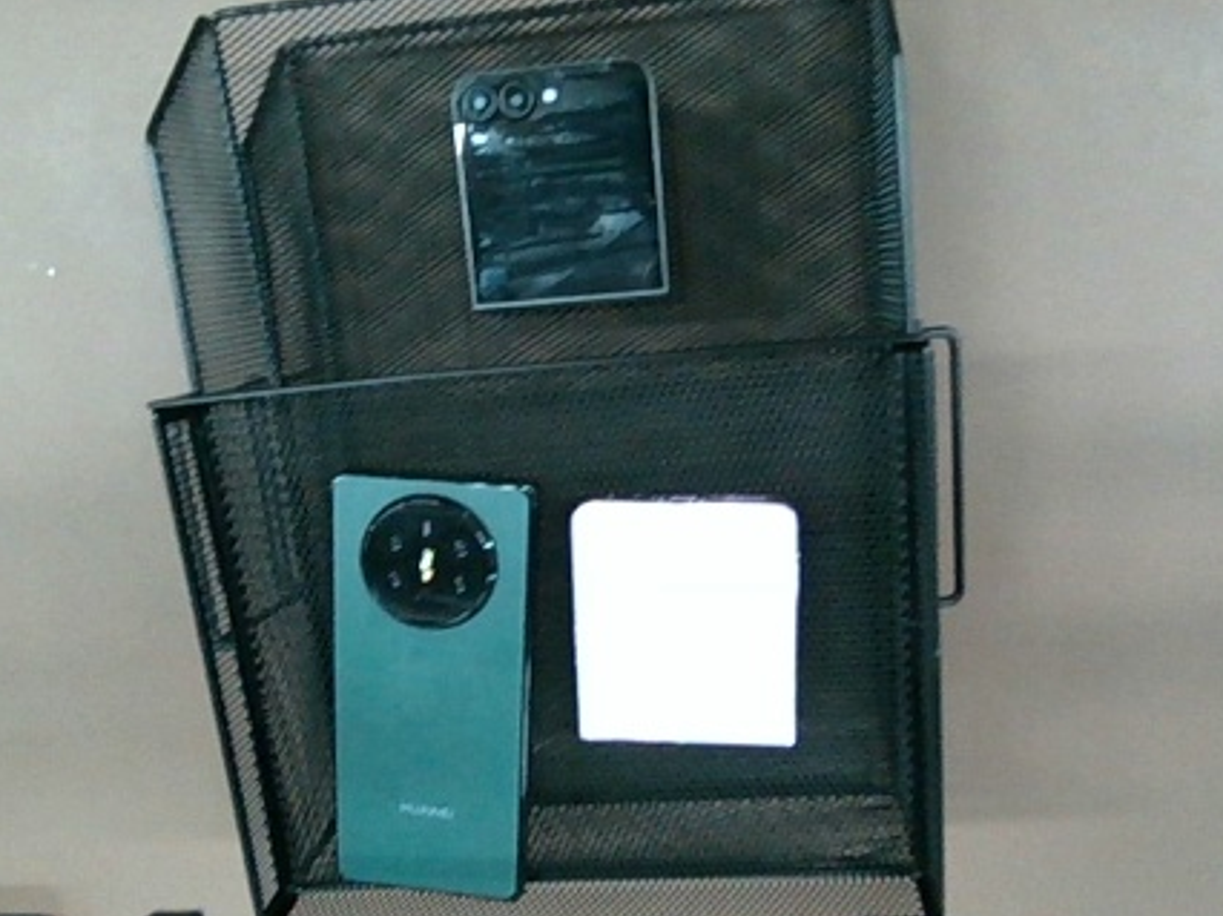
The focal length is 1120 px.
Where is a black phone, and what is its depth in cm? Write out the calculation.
Position in the image: (558, 147)
Edges: (550, 68), (571, 303)
Span in the image = √((571 - 550)² + (303 - 68)²) = 236 px
Physical span ≈ 8.1 cm
Depth = focal length · physical span / span in the image = 1120 · 8.1 / 236 = 38.4 cm
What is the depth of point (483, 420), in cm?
50.3
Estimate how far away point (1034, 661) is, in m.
0.51
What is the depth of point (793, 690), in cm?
37.0
